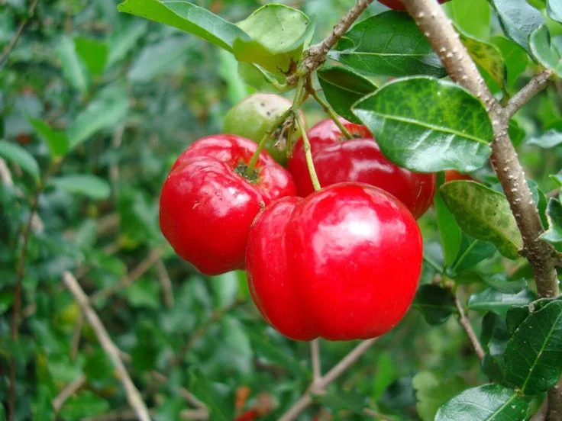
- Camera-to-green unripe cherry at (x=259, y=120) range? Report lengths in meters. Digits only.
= 0.158
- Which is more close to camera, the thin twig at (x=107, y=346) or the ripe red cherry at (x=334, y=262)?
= ripe red cherry
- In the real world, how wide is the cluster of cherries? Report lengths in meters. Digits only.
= 0.037
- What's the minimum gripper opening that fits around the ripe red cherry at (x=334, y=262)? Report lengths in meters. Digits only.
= 0.024
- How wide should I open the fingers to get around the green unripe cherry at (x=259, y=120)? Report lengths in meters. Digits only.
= 0.013
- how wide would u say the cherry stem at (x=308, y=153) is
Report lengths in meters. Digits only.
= 0.001
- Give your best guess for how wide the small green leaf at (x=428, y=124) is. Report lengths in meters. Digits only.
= 0.012
